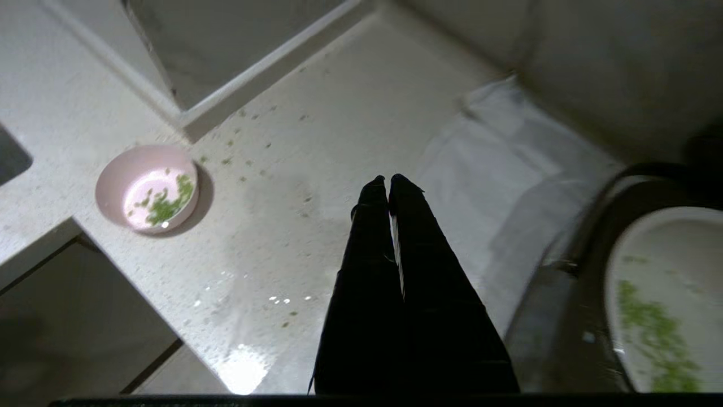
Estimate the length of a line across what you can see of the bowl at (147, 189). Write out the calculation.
Physical span ~ 12.5 cm
Edge pixels: (147, 144), (147, 234)
Span in the image = 234 - 144 = 90 px
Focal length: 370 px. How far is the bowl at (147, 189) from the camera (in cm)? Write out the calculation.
Distance from the camera = focal length * physical span / span in the image = 370 * 12.5 / 90 = 51.4 cm
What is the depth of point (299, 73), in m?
0.601
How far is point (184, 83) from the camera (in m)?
0.470
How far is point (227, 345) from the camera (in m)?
0.430
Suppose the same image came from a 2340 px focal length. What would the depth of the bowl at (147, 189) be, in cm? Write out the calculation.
Distance from the camera = focal length * physical span / span in the image = 2340 * 12.5 / 90 = 325.0 cm
